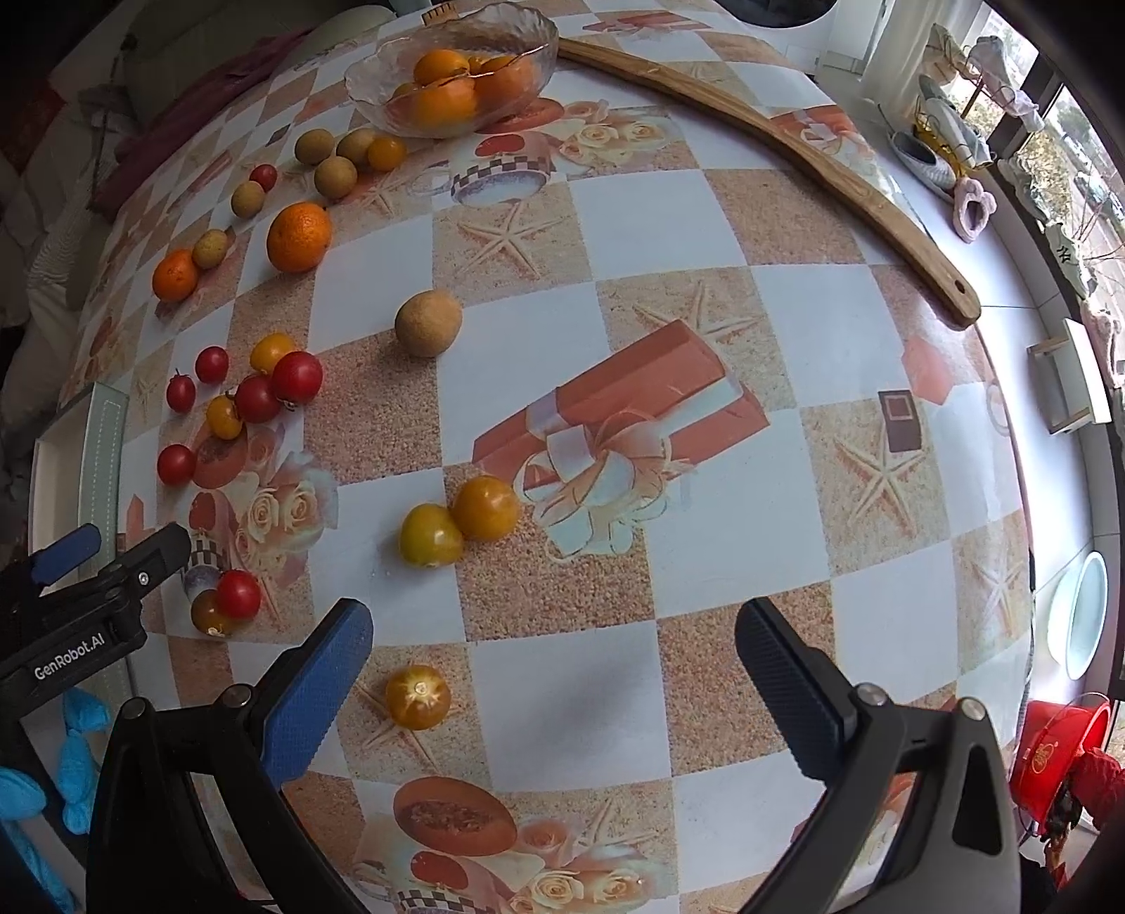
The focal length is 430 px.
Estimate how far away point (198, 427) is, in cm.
17.6
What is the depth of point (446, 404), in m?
0.156
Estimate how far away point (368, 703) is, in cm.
14.3
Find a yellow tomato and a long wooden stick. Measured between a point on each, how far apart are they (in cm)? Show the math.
Yellow tomato: at (431, 541), depth ≈ 13.2 cm
Long wooden stick: at (837, 179), depth ≈ 13.8 cm
Gap in the image plane ≈ 24.4 cm
Depth gap = 13.8 - 13.2 = 0.6 cm
Straight-line distance = √(gap in the image plane² + depth gap²) = √(24.4² + 0.6²) = 24.4 cm
